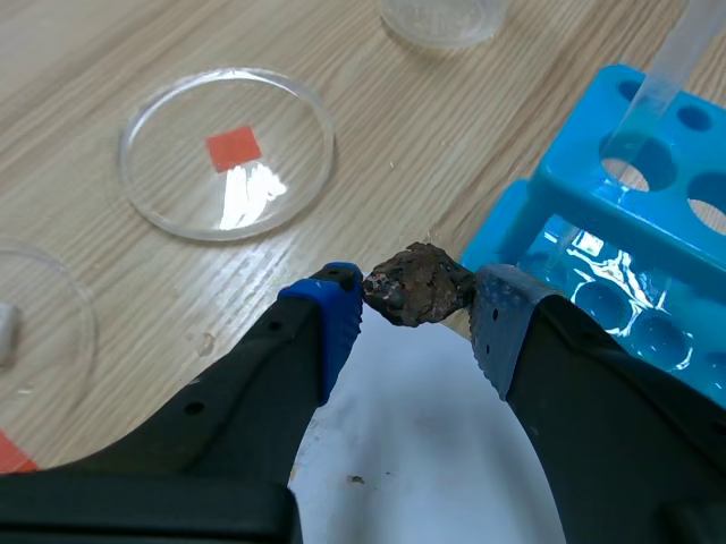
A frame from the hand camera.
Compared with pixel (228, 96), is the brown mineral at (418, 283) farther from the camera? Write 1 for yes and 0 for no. 0
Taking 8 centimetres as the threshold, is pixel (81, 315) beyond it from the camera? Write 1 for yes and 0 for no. 1
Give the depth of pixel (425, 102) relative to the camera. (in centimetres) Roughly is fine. That's 21 centimetres.
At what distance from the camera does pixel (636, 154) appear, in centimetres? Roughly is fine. The camera is 11 centimetres from pixel (636, 154).
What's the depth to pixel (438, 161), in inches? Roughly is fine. The depth is 8 inches.
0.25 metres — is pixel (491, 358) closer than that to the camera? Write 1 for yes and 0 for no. 1
